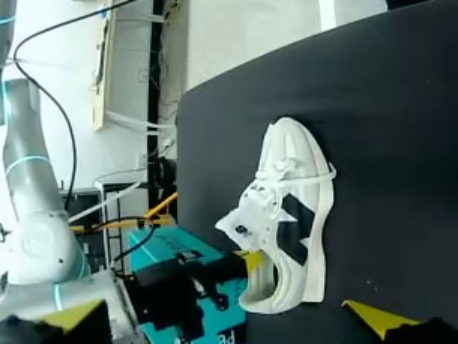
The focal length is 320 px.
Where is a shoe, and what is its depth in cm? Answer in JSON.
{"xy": [278, 218], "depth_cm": 41.9}
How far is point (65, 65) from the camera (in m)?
2.809
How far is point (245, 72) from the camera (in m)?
0.600
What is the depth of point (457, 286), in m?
0.262
